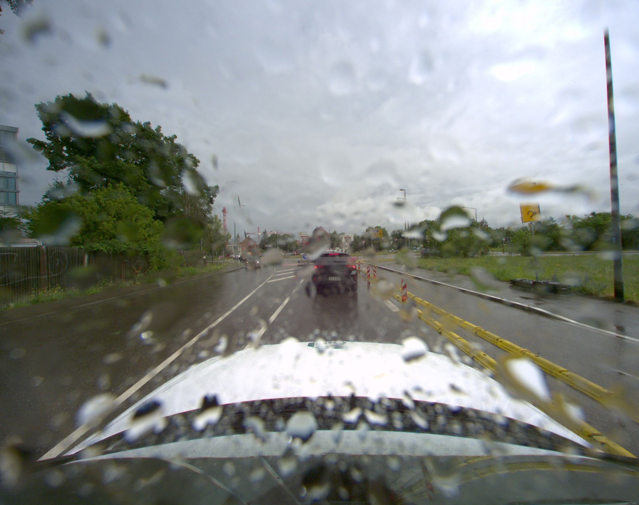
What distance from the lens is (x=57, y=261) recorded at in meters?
9.60

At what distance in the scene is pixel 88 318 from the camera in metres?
10.8

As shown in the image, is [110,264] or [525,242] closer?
[110,264]

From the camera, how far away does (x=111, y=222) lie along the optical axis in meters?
14.9

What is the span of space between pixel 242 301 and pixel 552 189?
33.9ft

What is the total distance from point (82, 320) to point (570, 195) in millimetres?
18902

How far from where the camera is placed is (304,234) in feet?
103

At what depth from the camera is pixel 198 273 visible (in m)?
20.4

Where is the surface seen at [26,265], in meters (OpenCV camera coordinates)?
(-10.56, 0.50, 8.49)

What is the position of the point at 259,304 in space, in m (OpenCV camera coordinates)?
(-1.92, 1.56, 7.10)

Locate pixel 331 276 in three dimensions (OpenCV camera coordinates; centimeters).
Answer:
(29, 89, 862)

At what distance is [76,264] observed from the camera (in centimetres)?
1040

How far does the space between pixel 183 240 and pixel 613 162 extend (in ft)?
88.4

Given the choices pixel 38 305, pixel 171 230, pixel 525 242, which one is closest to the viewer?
pixel 38 305

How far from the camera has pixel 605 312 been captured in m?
5.30

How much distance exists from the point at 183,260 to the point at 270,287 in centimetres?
995

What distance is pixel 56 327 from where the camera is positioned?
9.42 metres

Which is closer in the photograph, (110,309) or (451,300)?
(451,300)

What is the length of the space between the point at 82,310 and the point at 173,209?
17.1 meters

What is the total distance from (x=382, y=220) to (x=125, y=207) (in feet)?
84.8

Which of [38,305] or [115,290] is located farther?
[115,290]

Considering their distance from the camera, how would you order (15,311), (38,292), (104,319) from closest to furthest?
(15,311)
(38,292)
(104,319)

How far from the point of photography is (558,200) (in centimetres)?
743
